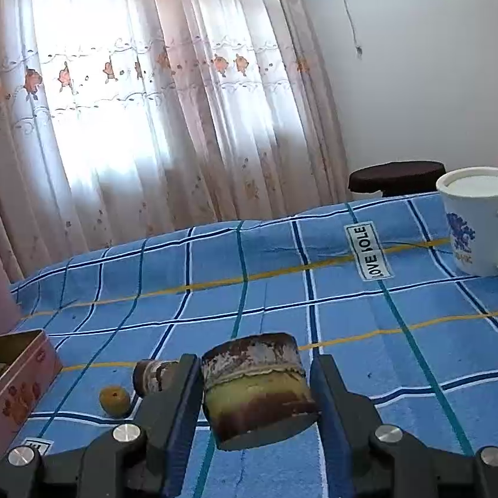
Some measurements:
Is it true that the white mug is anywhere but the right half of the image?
no
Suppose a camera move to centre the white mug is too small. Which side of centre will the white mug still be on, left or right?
right
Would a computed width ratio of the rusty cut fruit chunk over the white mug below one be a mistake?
no
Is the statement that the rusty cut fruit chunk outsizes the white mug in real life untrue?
yes
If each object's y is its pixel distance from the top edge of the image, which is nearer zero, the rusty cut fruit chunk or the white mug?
the white mug
